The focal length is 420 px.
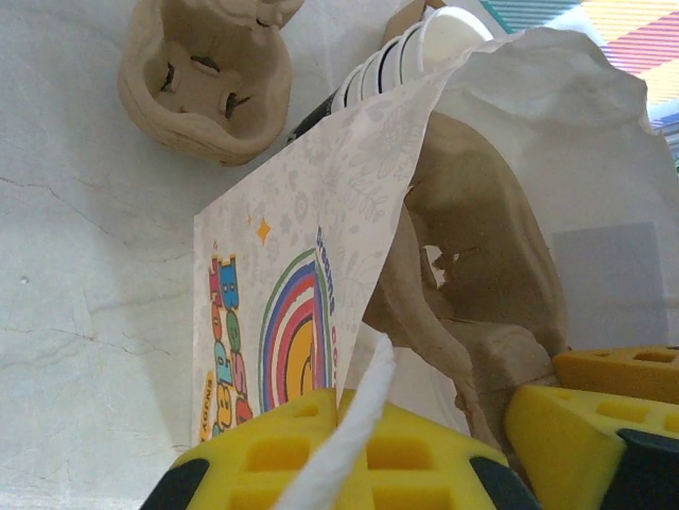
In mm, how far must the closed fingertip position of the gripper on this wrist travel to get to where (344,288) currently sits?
28

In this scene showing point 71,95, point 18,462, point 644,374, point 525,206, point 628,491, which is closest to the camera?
point 628,491

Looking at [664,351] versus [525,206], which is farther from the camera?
[525,206]

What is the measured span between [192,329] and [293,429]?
0.261 m

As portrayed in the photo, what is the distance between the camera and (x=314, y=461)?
0.062 metres

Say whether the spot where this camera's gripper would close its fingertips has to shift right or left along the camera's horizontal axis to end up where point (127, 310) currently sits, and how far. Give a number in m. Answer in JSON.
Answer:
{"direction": "left", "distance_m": 0.144}

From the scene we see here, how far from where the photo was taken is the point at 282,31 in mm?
382

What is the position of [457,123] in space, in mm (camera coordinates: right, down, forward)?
(52, -56, 175)

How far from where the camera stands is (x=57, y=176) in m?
0.271

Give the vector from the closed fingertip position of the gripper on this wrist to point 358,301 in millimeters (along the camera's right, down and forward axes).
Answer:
(5, -25, 1)

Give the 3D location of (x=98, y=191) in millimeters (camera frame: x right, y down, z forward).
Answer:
(-162, -44, 284)

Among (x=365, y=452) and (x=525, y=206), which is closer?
(x=365, y=452)

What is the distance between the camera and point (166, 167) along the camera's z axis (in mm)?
312

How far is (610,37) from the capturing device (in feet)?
2.009

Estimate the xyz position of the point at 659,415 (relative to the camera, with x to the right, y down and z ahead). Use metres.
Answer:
(0.077, 0.038, 0.098)

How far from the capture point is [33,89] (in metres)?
0.267

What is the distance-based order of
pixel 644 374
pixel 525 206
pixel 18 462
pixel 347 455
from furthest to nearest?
pixel 18 462 > pixel 525 206 > pixel 644 374 > pixel 347 455

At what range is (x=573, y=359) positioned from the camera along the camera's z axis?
141 millimetres

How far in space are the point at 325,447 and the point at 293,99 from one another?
36.4 centimetres

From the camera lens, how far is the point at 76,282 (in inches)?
10.74

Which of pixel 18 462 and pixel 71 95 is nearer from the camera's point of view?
pixel 18 462

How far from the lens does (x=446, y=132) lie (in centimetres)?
17.0

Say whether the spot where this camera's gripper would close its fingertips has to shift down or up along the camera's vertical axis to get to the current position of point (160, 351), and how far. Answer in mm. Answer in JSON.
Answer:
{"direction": "down", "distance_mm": 33}

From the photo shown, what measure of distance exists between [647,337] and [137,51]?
0.974 feet

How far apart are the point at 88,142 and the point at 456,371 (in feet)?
0.933

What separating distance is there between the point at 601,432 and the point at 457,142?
0.390 ft

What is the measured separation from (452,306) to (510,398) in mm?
68
